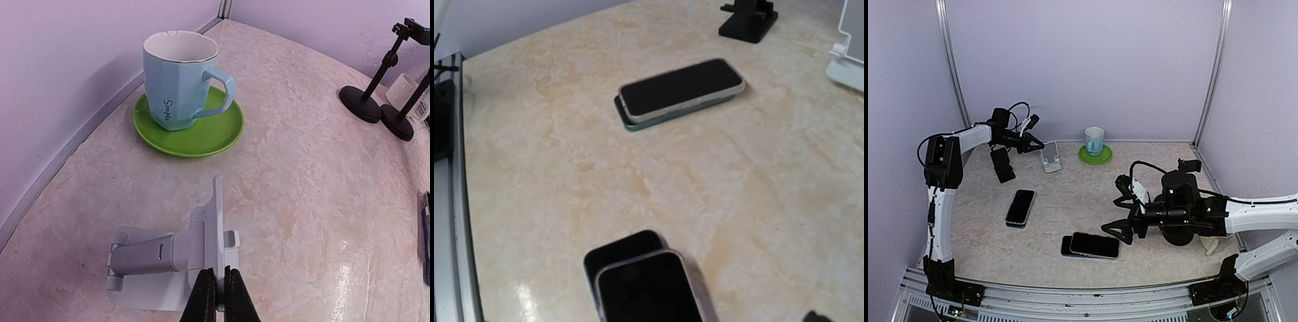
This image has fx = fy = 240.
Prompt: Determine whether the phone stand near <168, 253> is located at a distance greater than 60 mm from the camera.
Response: Yes.

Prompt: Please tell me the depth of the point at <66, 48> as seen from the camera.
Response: Depth: 214 mm.

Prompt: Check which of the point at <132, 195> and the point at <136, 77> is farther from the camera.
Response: The point at <136, 77> lies farther out.

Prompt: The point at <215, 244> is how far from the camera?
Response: 93 mm, roughly.

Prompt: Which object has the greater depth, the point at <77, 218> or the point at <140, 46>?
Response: The point at <140, 46>, by depth.

